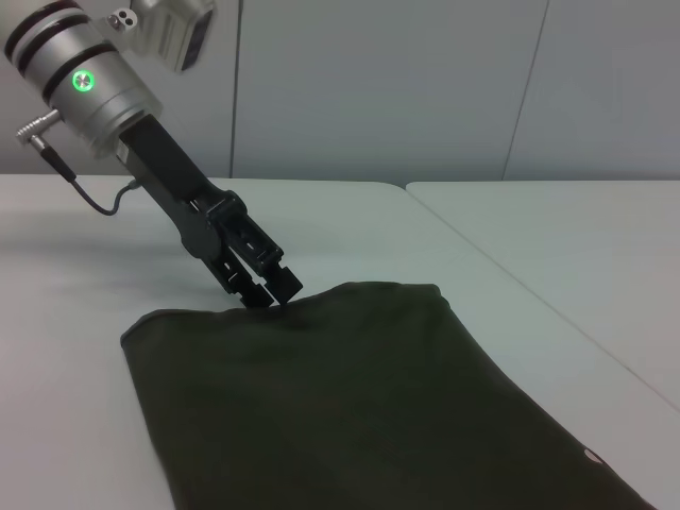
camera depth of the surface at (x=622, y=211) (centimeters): 85
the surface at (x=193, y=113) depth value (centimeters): 76
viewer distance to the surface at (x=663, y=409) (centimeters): 45
